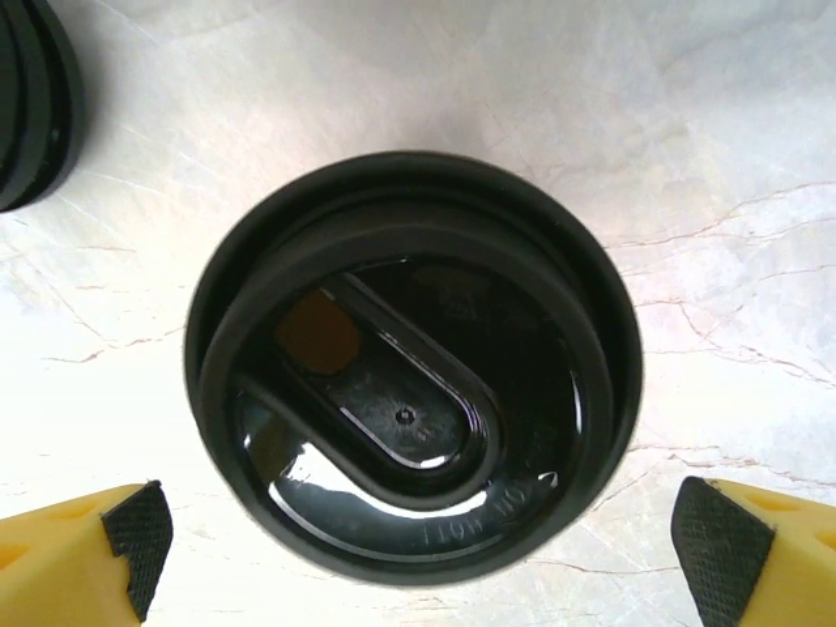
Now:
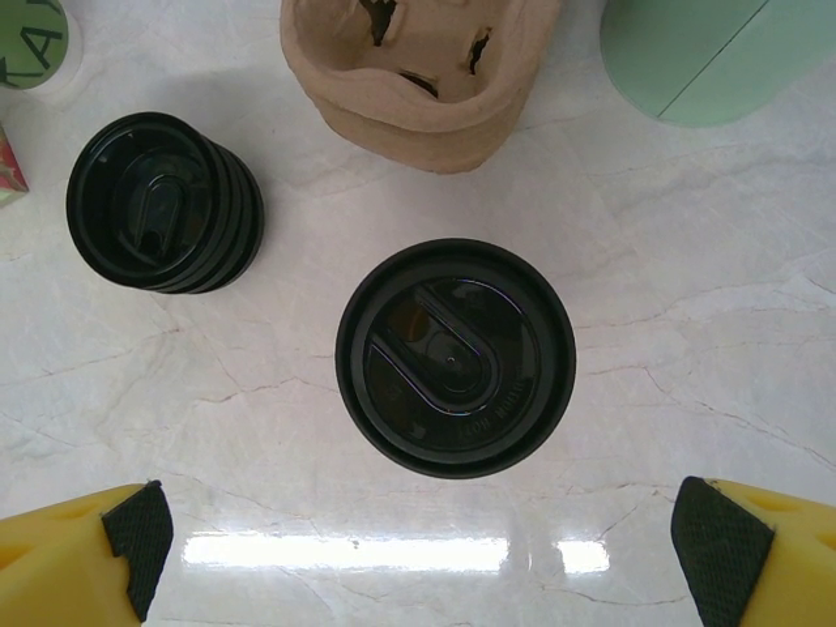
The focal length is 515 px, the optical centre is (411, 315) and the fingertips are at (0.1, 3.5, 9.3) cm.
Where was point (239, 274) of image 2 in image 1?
[64, 176]
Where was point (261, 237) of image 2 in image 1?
[88, 110]
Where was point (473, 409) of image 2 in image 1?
[453, 504]
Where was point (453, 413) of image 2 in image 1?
[417, 512]
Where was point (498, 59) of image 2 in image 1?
out of view
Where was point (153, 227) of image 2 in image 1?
out of view
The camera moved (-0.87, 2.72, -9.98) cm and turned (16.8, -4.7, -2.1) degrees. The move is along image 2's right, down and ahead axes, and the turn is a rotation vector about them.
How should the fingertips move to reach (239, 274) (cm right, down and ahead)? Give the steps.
In image 1: (64, 176)
Lens distortion: small
Corrected for the turn = (64, 176) rotated by (-16.8, 4.7, 2.1) degrees = (136, 322)
Parallax in x = 136 − 239 = -103 px
Pixels from centre = 136 − 411 = -275 px
Depth = (focal length × move right − pixels from centre × move ahead) / parallax = (515 × (-0.87) − (-275) × (-9.98)) / (-103) = (-448.05 − 2744.5) / (-103) = -3192.55 / (-103) = 31.0 cm
Right of the camera = (x − centre x) × depth / focal length = (239 − 411) × 31.0 / 515 = -10.4 cm
Down from the camera = (y − centre y) × depth / focal length = (274 − 315) × 31.0 / 515 = -2.5 cm
Offset = (right, down, depth) − fingertips = (-10.4, -2.5, 31.0) − (0.1, 3.5, 9.3) = (-10.5, -6.0, 21.7) cm
Between the fingers? no
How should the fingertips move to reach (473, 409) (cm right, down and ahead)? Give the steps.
In image 1: (453, 504)
Lens distortion: small
Corrected for the turn = (453, 504) rotated by (-16.8, 4.7, 2.1) degrees = (496, 709)
Parallax in y = 709 − 409 = 300 px
Pixels from centre = 709 − 315 = 394 px
Depth = (focal length × move down − pixels from centre × move ahead) / parallax = (515 × 2.72 − 394 × (-9.98)) / 300 = (1400.8 − (-3932.12)) / 300 = 5332.92 / 300 = 17.8 cm
Right of the camera = (x − centre x) × depth / focal length = (473 − 411) × 17.8 / 515 = 2.1 cm
Down from the camera = (y − centre y) × depth / focal length = (409 − 315) × 17.8 / 515 = 3.2 cm
Offset = (right, down, depth) − fingertips = (2.1, 3.2, 17.8) − (0.1, 3.5, 9.3) = (2.0, -0.3, 8.5) cm
Between the fingers? no
